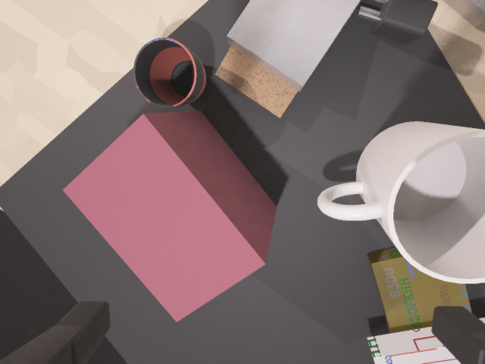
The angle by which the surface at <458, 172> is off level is 0 deg.
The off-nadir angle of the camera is 17 deg.
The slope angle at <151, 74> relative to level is 83 deg.
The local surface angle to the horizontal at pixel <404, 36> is 89 deg.
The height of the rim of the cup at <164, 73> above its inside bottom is 5.2 centimetres.
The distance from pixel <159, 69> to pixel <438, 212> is 26.3 centimetres.
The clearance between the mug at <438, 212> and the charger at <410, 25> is 5.8 centimetres.
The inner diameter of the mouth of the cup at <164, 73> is 4.5 centimetres.
